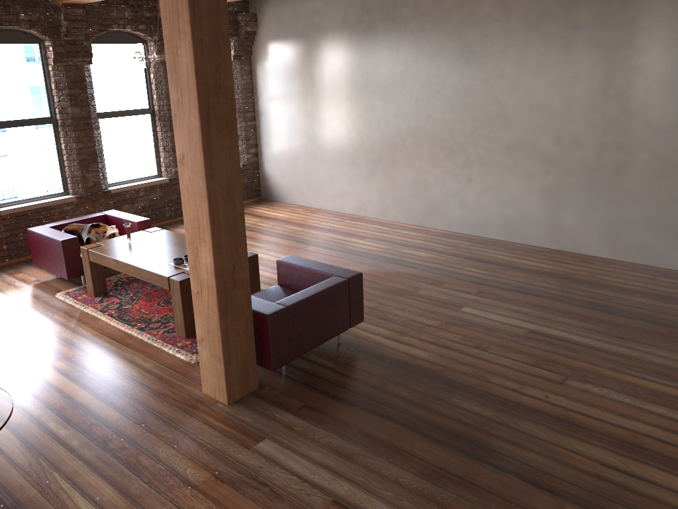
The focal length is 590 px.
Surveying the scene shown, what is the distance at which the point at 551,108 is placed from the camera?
6.82m

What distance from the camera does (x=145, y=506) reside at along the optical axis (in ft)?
10.5

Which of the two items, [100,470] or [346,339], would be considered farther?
[346,339]

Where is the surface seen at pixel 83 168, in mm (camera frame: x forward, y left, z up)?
(7969, 3468, 797)

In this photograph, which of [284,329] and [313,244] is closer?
[284,329]

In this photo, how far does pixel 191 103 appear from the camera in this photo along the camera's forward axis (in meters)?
3.59

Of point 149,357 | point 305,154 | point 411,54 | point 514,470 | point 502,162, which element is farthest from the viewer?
point 305,154

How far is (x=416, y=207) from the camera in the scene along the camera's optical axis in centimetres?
838

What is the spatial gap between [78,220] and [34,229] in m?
0.51

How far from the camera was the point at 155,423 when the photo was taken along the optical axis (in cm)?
394

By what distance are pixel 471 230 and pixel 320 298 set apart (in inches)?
154

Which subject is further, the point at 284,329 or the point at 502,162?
the point at 502,162

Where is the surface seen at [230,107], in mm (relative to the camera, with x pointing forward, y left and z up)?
(3740, 690, 762)

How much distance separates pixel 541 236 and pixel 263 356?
4355 mm

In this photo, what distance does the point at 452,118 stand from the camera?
7685mm

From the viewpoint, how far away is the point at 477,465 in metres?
3.42

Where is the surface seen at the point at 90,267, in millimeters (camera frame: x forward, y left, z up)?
(6055, 2567, -413)

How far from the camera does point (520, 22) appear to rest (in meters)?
6.83

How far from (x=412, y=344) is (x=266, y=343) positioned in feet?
4.38

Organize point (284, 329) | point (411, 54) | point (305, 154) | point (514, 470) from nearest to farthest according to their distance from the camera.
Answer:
point (514, 470) < point (284, 329) < point (411, 54) < point (305, 154)

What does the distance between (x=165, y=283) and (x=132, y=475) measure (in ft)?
6.50

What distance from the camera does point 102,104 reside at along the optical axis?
8.24 meters

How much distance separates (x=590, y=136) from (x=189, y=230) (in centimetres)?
480
